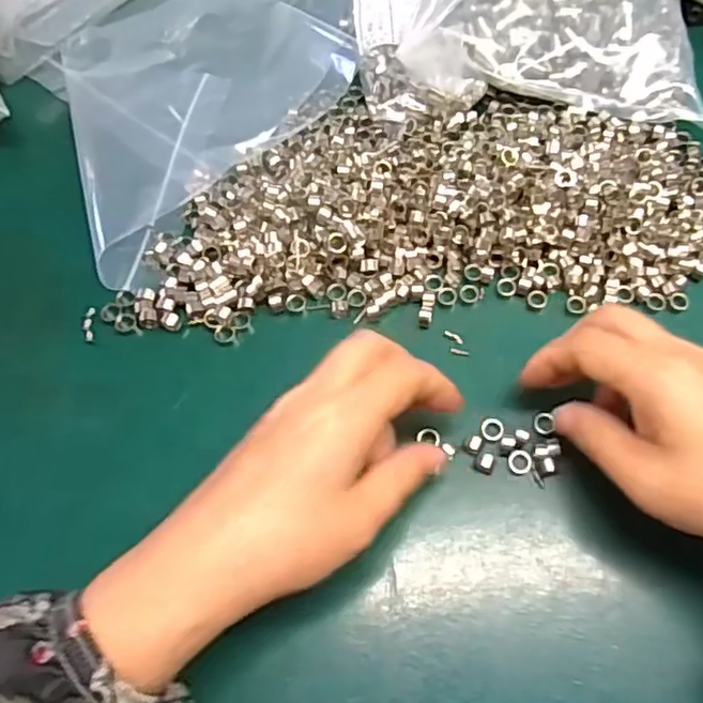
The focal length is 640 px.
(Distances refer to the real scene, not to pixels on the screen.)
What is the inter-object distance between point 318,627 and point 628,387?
164 millimetres

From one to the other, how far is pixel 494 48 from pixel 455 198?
109mm

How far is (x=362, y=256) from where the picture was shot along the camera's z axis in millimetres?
342

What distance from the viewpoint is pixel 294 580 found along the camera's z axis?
9.08 inches

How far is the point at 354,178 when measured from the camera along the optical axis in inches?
14.11

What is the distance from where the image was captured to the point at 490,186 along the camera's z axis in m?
0.341

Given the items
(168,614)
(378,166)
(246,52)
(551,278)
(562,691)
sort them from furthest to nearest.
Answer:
(246,52)
(378,166)
(551,278)
(562,691)
(168,614)

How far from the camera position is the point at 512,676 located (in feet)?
0.863

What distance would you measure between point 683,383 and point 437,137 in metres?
0.223

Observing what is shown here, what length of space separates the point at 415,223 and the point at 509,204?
0.171 feet

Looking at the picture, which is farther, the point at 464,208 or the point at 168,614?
the point at 464,208

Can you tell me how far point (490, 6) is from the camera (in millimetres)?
375

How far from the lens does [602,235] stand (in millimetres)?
326

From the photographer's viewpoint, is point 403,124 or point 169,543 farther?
point 403,124

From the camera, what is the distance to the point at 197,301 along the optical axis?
13.63 inches

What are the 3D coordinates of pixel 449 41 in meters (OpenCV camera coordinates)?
(0.055, -0.171, 0.339)

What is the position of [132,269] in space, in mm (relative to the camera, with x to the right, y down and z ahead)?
(-111, -45, 363)

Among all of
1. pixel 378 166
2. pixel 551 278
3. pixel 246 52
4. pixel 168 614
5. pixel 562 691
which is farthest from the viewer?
pixel 246 52

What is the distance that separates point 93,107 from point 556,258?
291mm

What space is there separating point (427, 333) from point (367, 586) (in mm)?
124

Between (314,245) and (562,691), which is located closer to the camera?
(562,691)

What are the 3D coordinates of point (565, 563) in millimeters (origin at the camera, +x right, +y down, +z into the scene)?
(95, 93, 277)

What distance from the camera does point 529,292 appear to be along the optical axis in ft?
1.083
